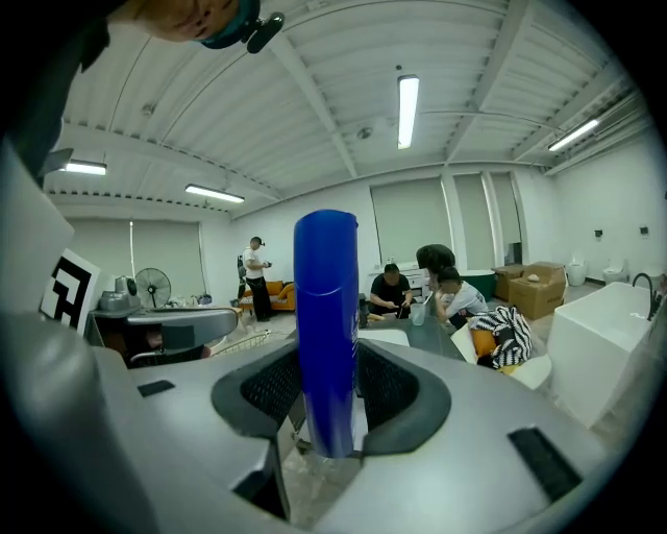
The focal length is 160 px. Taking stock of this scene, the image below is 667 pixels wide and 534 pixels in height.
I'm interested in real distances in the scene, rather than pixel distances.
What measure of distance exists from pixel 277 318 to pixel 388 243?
110.75 inches

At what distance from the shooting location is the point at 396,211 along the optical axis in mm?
3074

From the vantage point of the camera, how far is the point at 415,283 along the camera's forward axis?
2522 mm

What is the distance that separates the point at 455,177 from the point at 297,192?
3499 mm

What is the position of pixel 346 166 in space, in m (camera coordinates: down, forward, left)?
(-1.954, 2.826, -0.256)

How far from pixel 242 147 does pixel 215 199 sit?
2.140 m

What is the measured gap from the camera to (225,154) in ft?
5.913

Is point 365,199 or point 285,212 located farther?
point 285,212

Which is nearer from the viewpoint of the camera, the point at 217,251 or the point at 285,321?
the point at 285,321

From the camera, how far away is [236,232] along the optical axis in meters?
4.395

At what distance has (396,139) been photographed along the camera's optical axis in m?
2.034

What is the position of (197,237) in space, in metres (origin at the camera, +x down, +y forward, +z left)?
(-0.740, 3.449, 3.690)

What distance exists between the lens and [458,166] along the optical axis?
242.9cm

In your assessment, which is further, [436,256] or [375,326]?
[436,256]

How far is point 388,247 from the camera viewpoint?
3197 millimetres

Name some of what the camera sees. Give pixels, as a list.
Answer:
- sink (601, 332)
- bottle (325, 314)

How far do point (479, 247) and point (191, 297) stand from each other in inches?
262.06

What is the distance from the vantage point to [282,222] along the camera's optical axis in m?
3.858
